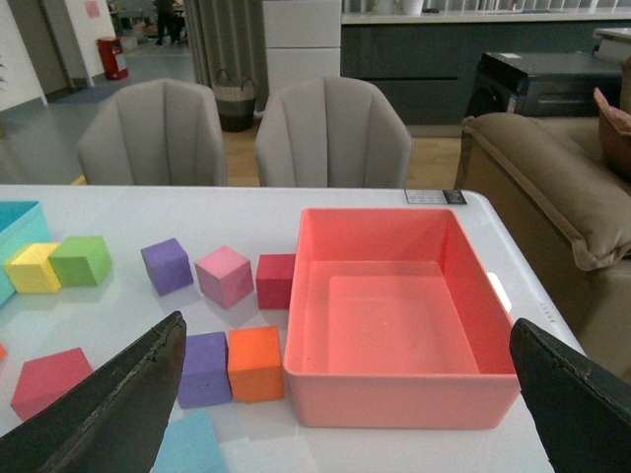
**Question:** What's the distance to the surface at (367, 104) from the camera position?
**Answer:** 1.065 meters

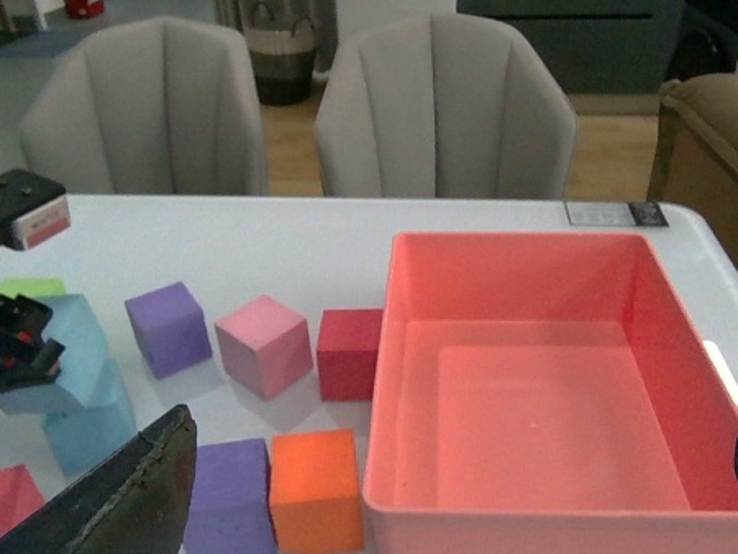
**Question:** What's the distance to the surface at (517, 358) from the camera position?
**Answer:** 0.625 meters

